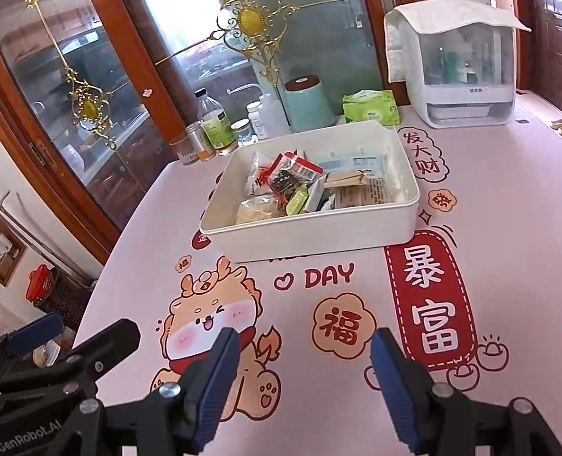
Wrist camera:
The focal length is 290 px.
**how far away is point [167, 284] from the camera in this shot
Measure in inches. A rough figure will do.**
19 inches

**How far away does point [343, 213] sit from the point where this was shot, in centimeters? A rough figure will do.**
34 centimeters

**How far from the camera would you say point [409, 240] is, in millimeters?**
380 millimeters

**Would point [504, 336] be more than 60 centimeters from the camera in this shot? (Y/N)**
N

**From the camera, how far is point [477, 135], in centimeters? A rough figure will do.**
51 centimeters

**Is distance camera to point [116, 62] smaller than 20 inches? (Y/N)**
N

